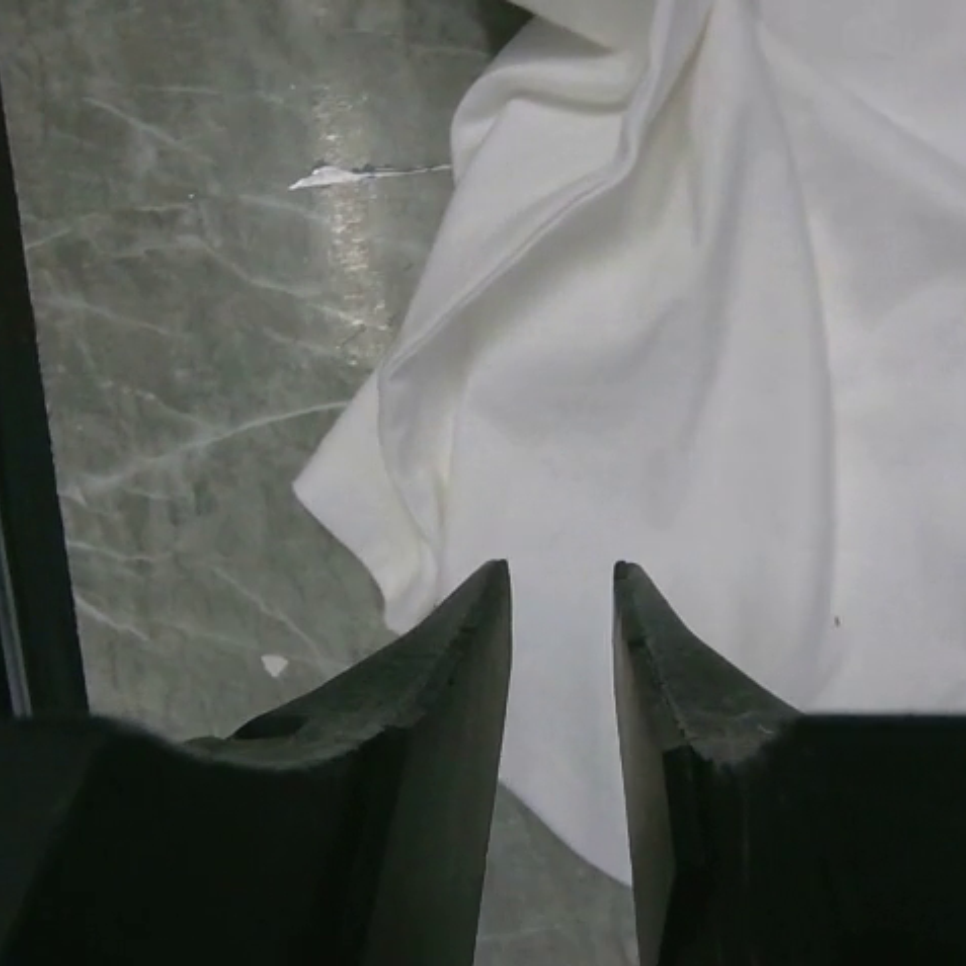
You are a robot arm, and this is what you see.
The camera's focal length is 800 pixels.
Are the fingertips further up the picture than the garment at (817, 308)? No.
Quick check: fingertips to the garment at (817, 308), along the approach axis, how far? 142mm along the approach axis.
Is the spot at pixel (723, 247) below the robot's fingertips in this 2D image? No.
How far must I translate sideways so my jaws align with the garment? Roughly 84mm to the right.
